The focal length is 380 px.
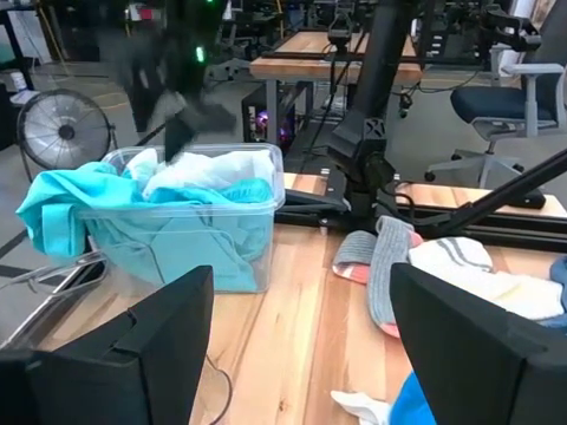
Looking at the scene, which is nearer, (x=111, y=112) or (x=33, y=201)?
(x=33, y=201)

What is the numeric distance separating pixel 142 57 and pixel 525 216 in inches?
24.99

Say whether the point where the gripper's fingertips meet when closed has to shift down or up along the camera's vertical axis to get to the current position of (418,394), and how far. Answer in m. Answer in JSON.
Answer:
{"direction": "down", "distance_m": 0.151}

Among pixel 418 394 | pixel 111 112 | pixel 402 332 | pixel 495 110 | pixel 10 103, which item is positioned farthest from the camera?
pixel 111 112

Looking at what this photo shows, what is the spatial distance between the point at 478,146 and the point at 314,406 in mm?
2921

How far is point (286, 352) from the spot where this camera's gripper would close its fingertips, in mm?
362

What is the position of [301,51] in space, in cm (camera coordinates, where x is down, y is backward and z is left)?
(-87.6, -208.6, -9.8)

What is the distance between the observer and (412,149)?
2.853m

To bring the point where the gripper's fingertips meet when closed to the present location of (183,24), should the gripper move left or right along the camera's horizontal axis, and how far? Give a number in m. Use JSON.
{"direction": "left", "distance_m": 0.104}

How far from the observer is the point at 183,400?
79 mm

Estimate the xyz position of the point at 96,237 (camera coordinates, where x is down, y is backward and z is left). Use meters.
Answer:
(0.030, -0.448, 0.224)

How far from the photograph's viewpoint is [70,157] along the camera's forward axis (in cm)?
238.2

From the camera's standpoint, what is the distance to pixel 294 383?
0.408m

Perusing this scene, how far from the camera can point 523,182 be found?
55.9 centimetres

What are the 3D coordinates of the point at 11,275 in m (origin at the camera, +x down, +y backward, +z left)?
(0.292, -1.712, 1.259)

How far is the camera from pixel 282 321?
0.482 metres

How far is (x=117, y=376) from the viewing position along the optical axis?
51mm

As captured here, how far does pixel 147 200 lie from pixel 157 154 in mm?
114

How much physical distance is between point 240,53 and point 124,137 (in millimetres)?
1920

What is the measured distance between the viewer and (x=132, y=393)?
0.056 m

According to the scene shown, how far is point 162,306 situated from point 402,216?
594 millimetres

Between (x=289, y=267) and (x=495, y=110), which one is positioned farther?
(x=495, y=110)

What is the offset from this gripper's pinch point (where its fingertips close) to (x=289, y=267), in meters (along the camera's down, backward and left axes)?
(0.061, -0.459, -0.003)

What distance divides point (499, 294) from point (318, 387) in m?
0.267

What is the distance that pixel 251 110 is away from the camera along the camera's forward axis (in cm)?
238.9

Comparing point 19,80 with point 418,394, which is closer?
point 418,394

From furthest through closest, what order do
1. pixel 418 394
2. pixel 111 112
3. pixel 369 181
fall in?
pixel 111 112 → pixel 369 181 → pixel 418 394
